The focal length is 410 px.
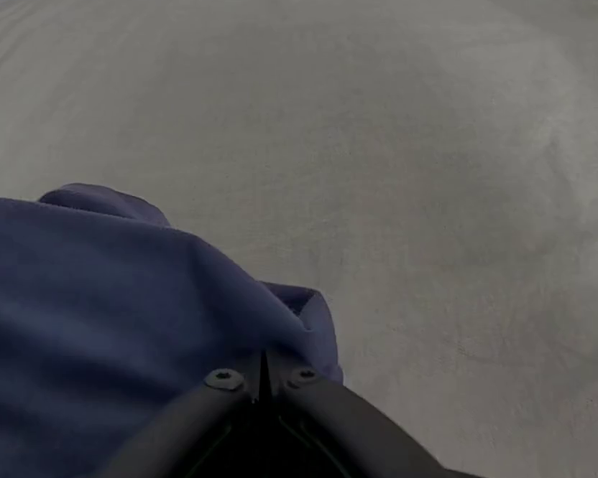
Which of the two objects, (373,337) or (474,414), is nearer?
(474,414)

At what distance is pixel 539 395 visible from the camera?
12.2 centimetres

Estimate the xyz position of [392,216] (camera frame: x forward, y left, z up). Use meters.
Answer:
(0.181, -0.042, 0.010)

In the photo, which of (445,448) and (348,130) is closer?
(445,448)

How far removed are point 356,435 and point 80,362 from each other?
0.080 m

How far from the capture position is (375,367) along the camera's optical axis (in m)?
0.134

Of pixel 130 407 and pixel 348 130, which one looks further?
pixel 348 130

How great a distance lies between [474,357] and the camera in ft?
0.442

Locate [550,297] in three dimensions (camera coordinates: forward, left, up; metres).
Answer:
(0.149, -0.103, -0.027)

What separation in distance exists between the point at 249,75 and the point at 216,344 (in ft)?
0.729

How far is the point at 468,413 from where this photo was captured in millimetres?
121

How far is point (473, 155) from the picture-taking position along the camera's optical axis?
0.212 m

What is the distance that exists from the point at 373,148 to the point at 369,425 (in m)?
0.167

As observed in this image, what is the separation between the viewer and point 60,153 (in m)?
0.214

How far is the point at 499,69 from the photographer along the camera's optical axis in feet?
0.932

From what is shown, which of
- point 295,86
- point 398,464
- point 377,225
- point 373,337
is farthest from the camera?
point 295,86

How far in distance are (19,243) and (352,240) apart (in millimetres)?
127

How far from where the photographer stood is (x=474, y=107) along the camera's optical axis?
0.808 ft

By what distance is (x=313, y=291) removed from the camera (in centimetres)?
14.4

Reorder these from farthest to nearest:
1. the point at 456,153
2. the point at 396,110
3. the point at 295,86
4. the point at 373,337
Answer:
the point at 295,86 → the point at 396,110 → the point at 456,153 → the point at 373,337

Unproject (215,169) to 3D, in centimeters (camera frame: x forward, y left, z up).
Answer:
(20.5, 4.3, 3.6)

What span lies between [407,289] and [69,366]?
4.74 inches
